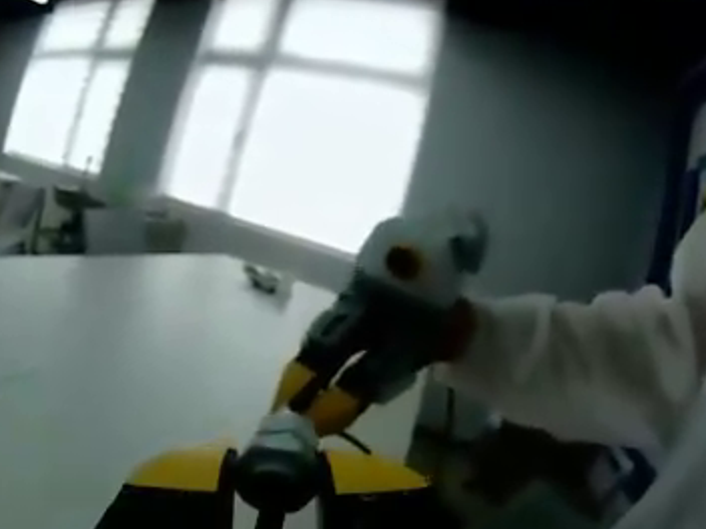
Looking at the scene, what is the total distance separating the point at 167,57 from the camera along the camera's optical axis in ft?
8.68

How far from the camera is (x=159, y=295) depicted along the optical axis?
115.1 centimetres

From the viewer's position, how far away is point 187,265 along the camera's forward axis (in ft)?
5.44

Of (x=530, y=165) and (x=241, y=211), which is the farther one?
(x=241, y=211)

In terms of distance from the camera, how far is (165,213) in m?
2.65

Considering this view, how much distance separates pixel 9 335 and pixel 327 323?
0.67 metres

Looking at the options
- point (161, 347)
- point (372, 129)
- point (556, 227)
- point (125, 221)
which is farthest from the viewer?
point (372, 129)

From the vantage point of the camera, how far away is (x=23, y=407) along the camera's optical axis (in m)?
0.43

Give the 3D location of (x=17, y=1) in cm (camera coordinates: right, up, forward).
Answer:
(-348.6, 295.3, 284.4)

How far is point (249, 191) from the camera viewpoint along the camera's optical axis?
2.63 metres

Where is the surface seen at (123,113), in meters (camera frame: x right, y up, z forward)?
(-1.709, 1.174, 2.740)

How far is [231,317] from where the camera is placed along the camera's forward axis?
1.19 m

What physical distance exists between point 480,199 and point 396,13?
128.1 centimetres

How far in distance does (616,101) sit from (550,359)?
2.50 metres

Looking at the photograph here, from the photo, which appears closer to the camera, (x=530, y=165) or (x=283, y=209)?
(x=530, y=165)

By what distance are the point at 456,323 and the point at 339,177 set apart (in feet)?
7.42

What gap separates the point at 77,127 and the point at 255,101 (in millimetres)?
1650

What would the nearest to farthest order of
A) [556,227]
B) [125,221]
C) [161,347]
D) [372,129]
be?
[161,347], [125,221], [556,227], [372,129]

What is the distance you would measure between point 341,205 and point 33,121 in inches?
119.37

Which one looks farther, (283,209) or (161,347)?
(283,209)

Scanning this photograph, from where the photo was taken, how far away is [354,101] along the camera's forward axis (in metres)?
2.45

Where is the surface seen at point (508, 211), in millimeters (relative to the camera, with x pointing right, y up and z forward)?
(884, 290, 2270)

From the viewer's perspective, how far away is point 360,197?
249.2cm
